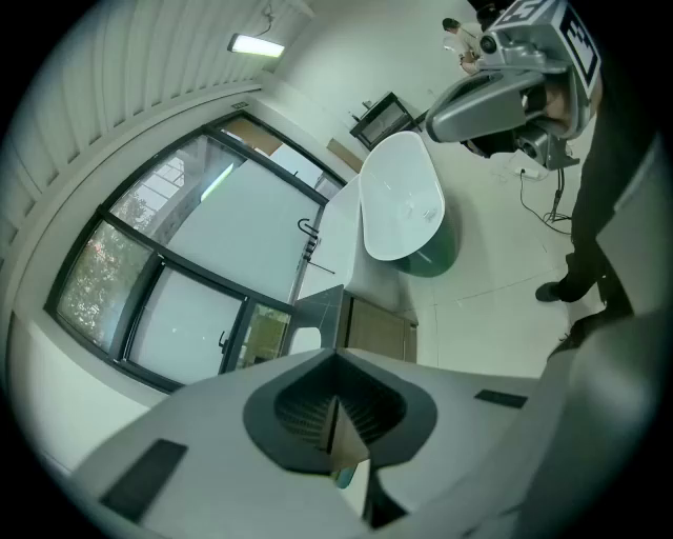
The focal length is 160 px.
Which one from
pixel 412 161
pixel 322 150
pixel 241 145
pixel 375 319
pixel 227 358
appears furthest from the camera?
pixel 322 150

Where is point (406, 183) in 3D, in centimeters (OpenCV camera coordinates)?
(79.4, -97.3, 164.8)

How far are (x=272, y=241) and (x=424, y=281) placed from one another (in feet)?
5.87

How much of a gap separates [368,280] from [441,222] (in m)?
0.72

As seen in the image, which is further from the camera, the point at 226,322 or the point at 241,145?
the point at 241,145

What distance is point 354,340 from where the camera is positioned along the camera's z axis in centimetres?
81.9

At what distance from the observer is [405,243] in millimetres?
1617

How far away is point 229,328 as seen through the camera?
1316 millimetres

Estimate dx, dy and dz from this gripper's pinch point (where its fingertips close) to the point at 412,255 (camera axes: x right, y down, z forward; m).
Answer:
(0.531, -0.140, 0.978)

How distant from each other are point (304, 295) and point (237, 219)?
1.22 metres

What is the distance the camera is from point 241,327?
1.30 m

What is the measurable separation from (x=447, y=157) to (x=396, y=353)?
2.56m

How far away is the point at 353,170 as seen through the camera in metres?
2.89

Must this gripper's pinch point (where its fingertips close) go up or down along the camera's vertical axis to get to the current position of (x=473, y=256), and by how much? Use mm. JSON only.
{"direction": "up", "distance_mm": 148}

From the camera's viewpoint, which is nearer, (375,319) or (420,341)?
(375,319)

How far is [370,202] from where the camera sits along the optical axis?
63.59 inches

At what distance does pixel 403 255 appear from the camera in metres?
1.03

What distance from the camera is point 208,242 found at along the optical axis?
1.42m

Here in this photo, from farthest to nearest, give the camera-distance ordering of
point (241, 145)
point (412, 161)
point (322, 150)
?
1. point (322, 150)
2. point (241, 145)
3. point (412, 161)

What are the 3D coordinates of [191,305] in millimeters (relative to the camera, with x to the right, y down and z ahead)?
(-1359, 360, 1152)

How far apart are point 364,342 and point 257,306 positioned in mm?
1225

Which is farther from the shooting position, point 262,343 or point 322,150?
point 322,150

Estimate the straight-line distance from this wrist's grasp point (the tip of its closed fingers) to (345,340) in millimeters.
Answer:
742

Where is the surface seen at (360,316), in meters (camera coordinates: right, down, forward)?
(0.129, 0.287, 0.901)

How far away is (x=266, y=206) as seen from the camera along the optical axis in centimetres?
198.6

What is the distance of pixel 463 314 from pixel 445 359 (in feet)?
1.27

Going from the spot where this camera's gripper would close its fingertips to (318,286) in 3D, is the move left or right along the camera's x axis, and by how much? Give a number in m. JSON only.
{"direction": "left", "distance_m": 0.209}
